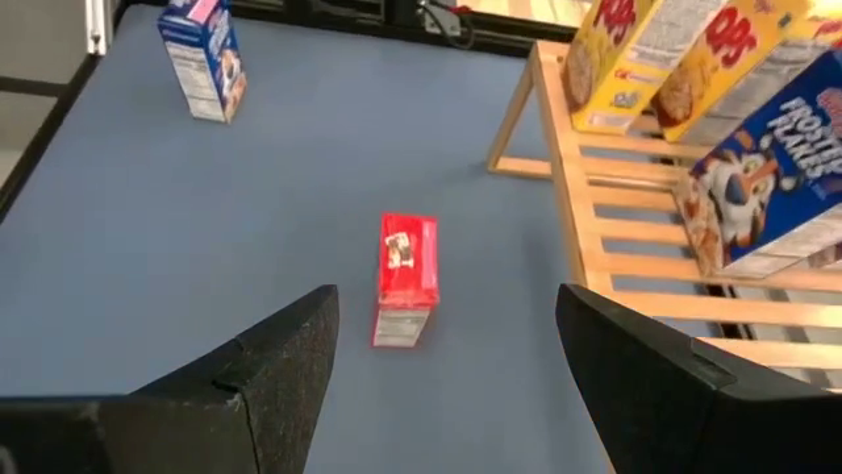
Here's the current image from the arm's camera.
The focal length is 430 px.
What is the distance that the fingertips are from the mid-table red box located at (404, 279), in inches? Digits only. -> 7.3
